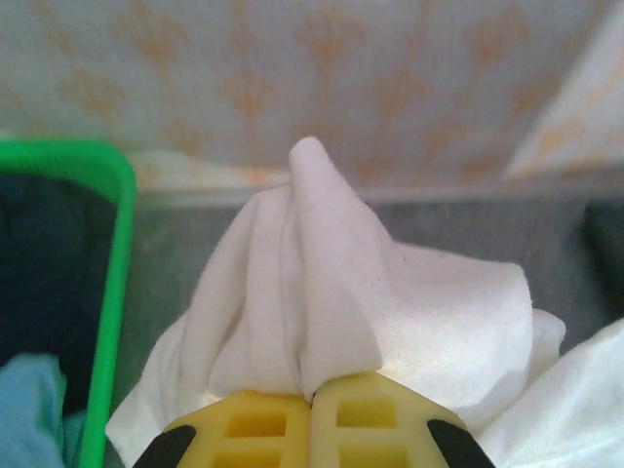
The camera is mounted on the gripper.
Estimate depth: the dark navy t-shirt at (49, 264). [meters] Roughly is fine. 0.40 m
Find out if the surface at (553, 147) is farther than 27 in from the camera Nope
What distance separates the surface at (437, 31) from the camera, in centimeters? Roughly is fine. 31 cm
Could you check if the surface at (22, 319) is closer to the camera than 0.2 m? Nope
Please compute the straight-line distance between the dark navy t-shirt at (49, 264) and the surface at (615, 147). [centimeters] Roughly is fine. 68 cm
